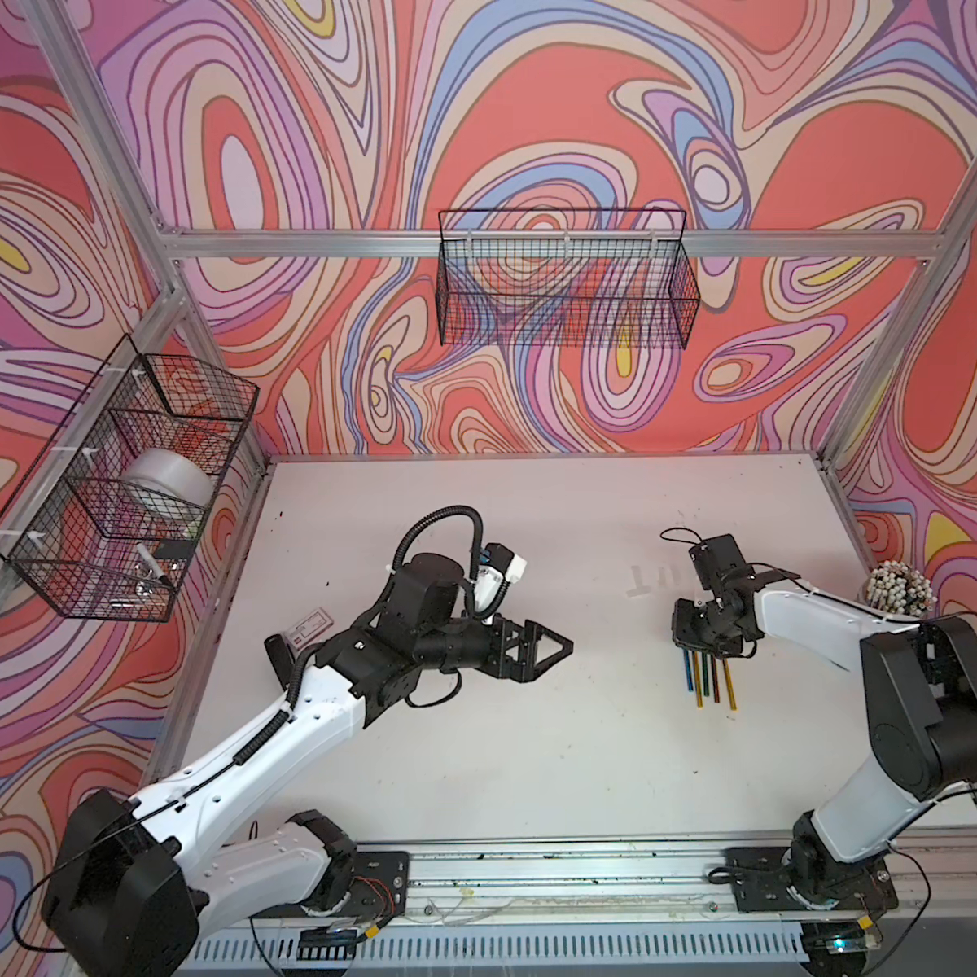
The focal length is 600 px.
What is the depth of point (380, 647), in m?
0.580
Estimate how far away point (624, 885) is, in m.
0.763
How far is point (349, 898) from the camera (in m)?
0.735
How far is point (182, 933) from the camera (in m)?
0.420
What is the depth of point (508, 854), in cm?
78.2
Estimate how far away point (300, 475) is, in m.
1.252
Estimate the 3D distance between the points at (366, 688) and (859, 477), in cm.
105.7
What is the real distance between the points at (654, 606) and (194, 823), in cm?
75.6
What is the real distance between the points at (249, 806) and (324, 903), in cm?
28.6
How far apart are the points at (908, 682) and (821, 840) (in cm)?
28.0
